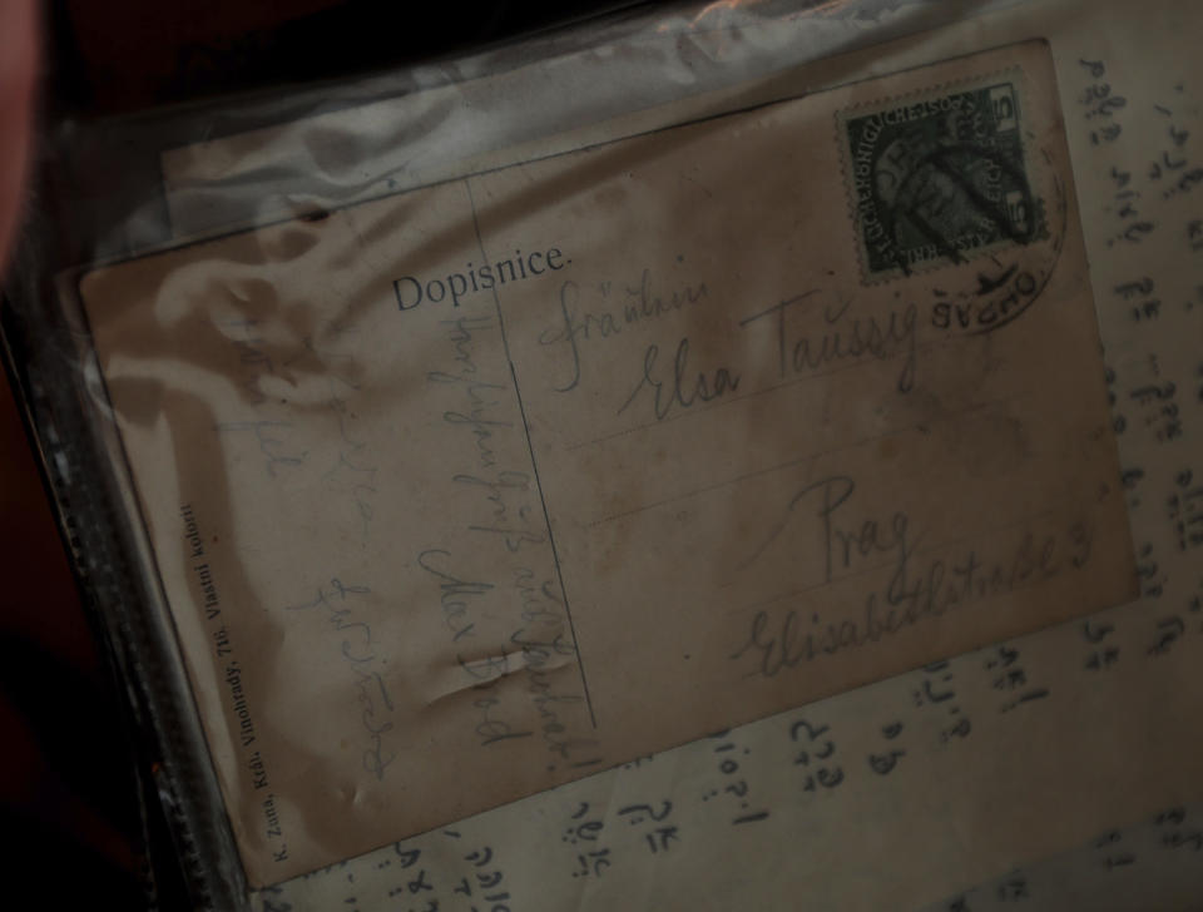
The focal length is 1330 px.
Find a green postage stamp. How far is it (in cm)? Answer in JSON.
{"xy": [937, 177], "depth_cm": 19.2}
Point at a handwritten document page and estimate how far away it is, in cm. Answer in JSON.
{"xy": [617, 449], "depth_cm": 18.7}
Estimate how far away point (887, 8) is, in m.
0.19
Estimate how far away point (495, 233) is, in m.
0.18
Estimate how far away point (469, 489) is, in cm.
18.4
